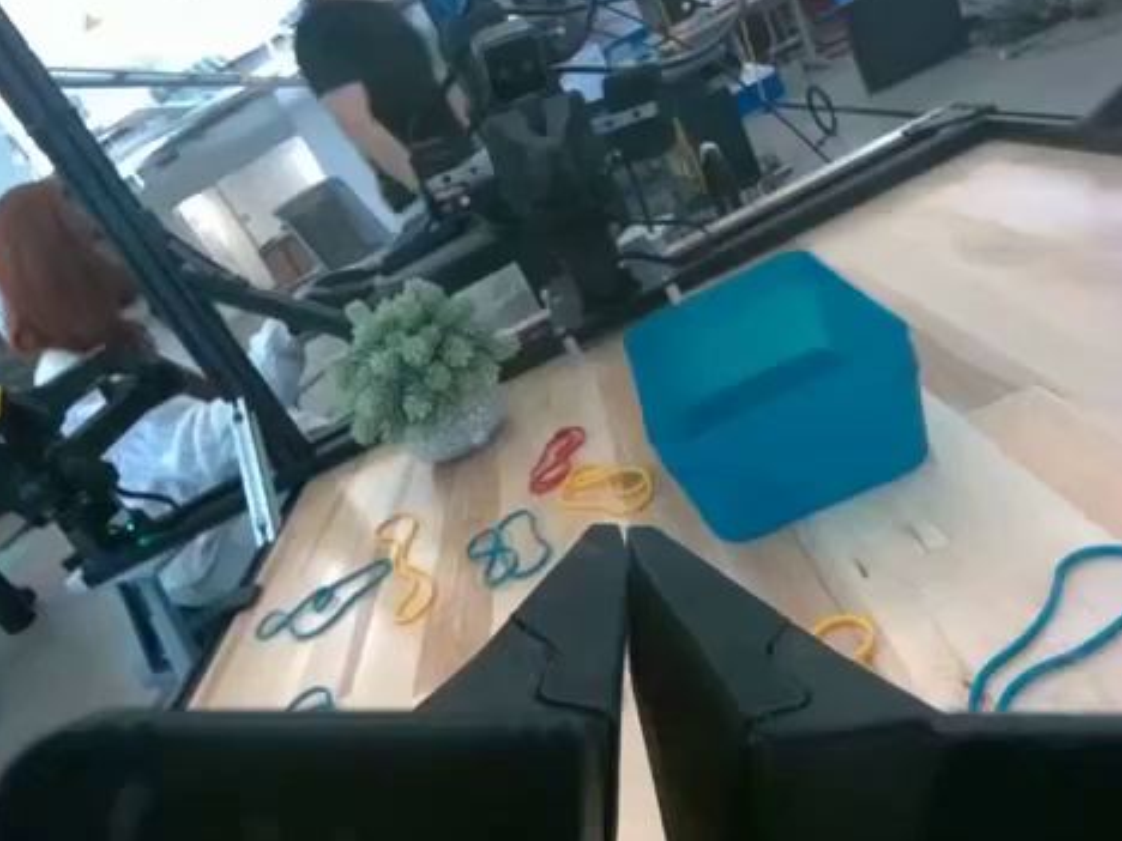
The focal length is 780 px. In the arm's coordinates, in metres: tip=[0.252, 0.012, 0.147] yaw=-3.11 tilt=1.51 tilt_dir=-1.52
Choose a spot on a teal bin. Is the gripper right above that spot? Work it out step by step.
Teal bin: at (773, 365)
Going straight down, the gripper lands: below the image
Offset right in the image ≈ 0.070 m
Offset up in the image ≈ 0.366 m
Image right, in the arm's axes = (cos(yaw), sin(yaw)) = (cos(-3.11), sin(-3.11)) = (-1.000, -0.032)
Image up, in the arm's axes = (-sin(yaw), cos(yaw)) = (0.032, -1.000)
Move = offset right × image right + offset up × image up = 0.070 × (-1.000, -0.032) + 0.366 × (0.032, -1.000) = (-0.058, -0.368) m
New position = tip + move = (0.252, 0.012) + (-0.058, -0.368) = (0.194, -0.356) m
Length of the move = √((-0.058)² + (-0.368)²) = 0.373 m
Lined up (within 0.02 m)? 0.373 ≥ 0.02, so no
